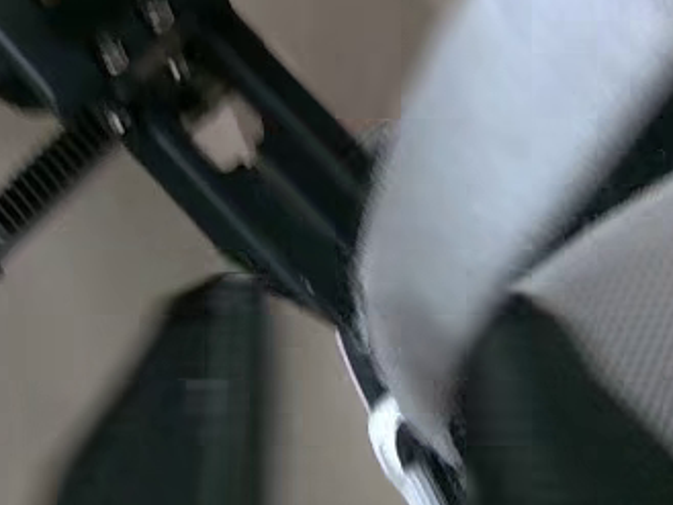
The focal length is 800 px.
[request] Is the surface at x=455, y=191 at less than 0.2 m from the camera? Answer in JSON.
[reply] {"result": true}
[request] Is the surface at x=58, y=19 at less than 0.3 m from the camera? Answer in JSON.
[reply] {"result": true}
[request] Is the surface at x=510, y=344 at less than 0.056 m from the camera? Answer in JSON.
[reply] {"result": false}
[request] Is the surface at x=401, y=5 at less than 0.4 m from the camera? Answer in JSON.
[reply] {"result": true}
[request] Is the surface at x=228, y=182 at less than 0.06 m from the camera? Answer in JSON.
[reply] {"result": false}
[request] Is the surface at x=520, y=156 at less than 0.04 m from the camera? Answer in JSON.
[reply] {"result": false}
